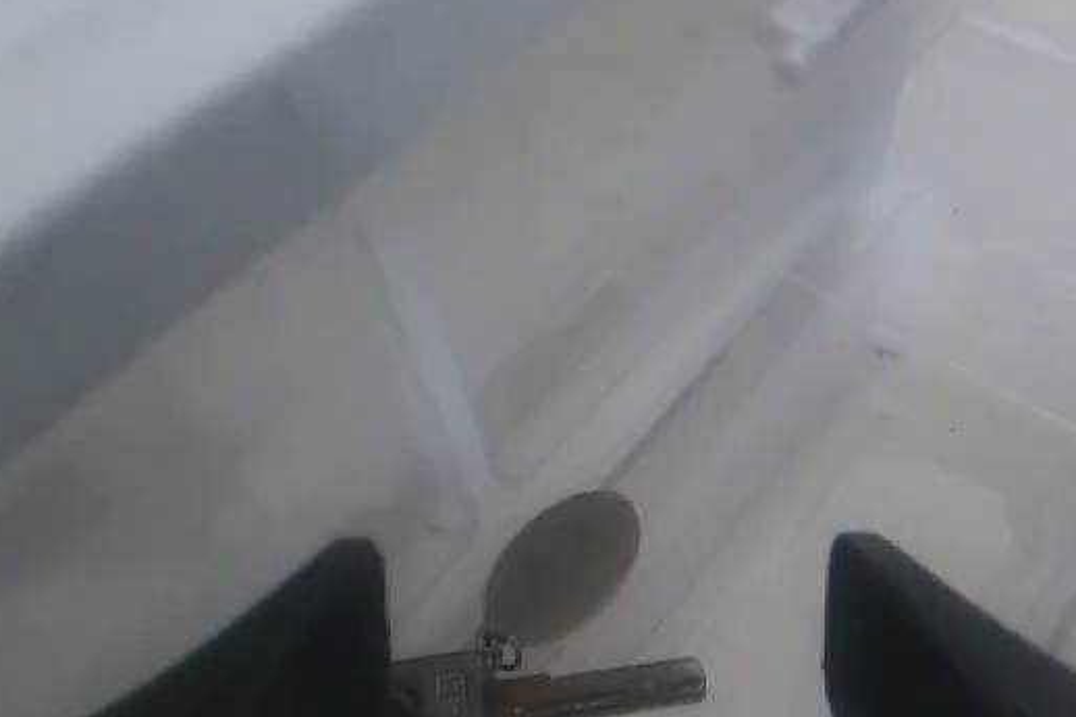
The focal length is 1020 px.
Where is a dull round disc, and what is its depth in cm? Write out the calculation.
Position in the image: (568, 564)
Endpoints: (501, 631), (630, 501)
Size in pixels = √((630 - 501)² + (631 - 501)²) = 183 px
Actual size ≈ 5.6 cm
Distance from the camera = focal length × actual size / size in pixels = 1020 × 5.6 / 183 = 31.2 cm
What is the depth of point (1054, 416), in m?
0.327
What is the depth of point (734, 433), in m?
0.334
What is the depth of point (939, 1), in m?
0.447
